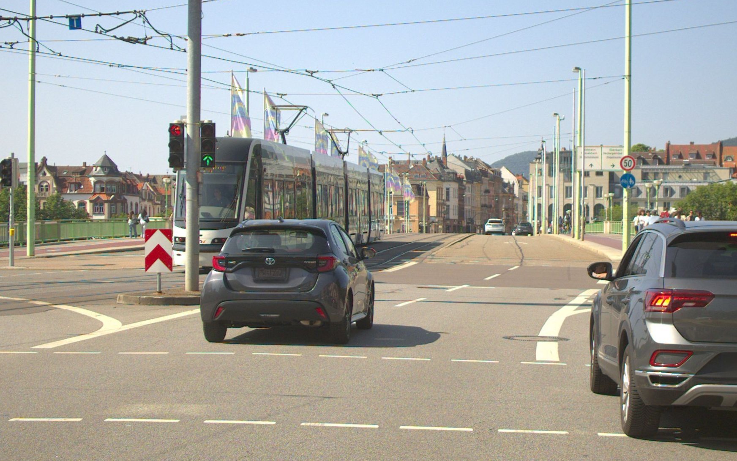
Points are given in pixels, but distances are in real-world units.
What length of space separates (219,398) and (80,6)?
19.2 m

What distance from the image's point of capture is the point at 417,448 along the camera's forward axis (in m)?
9.69

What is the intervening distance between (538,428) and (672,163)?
4454cm

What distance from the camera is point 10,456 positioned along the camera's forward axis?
30.1 feet

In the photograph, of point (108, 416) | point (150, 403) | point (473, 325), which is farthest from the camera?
point (473, 325)

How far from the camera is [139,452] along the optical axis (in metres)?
9.35

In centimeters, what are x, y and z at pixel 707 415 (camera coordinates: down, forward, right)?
(121, 949, 223)

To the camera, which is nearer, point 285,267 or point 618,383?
point 618,383

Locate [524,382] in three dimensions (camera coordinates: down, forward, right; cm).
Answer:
(143, 1368, 148)

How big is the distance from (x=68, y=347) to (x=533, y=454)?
8.40 meters

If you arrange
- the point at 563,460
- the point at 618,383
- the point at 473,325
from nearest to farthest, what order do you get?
the point at 563,460, the point at 618,383, the point at 473,325

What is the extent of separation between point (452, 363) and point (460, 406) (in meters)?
3.47

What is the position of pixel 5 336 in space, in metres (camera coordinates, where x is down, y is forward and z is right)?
(1.33, 18.27, -4.58)

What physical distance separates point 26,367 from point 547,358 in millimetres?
5644

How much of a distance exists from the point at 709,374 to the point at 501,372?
539 cm

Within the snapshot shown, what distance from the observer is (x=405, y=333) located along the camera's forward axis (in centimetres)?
1939

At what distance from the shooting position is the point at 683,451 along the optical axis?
9.81 metres

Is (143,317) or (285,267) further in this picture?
(143,317)

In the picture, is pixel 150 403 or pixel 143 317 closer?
pixel 150 403

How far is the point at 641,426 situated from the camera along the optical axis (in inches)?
398

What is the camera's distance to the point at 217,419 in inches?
430

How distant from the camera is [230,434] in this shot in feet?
32.9

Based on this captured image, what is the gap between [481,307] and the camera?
25600 mm
